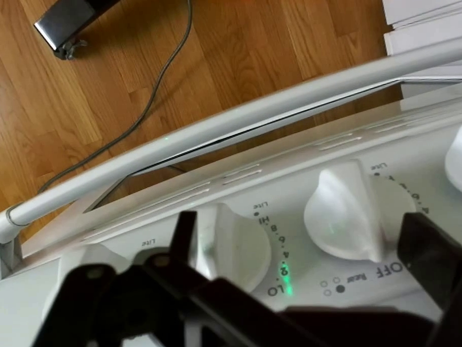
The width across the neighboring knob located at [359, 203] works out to 0.044 m.
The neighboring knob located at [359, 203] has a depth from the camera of 0.162 m.
